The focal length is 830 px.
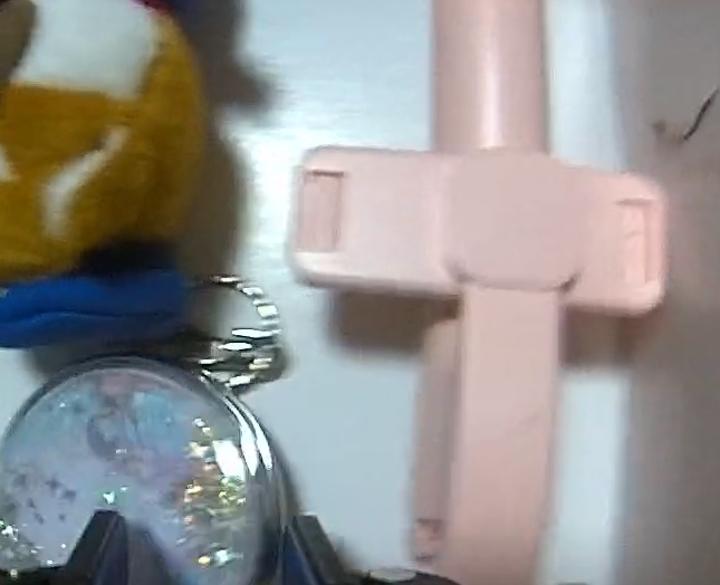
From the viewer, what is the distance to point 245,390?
193 mm

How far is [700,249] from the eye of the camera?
0.476 ft

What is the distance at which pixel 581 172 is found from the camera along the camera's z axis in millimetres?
160

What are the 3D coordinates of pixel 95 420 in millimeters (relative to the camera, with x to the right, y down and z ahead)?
(-50, 24, 151)

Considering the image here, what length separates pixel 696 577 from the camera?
5.40 inches

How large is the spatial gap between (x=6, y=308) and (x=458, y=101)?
0.106 meters

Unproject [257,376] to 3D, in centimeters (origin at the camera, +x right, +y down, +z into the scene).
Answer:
(-2.4, 1.9, 19.1)

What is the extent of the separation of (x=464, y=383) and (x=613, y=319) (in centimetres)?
5.5

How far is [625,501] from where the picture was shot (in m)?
0.177

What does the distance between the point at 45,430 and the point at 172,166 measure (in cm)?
5.7

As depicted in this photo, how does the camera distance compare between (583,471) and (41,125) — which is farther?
(583,471)

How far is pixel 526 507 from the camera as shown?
0.483 ft

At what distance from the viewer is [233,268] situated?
194 mm

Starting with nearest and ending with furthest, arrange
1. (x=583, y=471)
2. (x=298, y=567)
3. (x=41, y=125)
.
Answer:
(x=298, y=567), (x=41, y=125), (x=583, y=471)

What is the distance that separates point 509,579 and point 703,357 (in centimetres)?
5.4

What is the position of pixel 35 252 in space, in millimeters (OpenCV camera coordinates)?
(-60, -8, 147)

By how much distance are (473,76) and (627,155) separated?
0.041 m

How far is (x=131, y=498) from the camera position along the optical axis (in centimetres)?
14.7

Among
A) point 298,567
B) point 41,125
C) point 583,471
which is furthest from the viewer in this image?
point 583,471

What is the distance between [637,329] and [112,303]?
0.112 meters

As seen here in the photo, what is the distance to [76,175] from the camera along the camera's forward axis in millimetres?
143

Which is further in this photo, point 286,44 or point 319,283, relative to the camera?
point 286,44

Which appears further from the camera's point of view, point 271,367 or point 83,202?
point 271,367
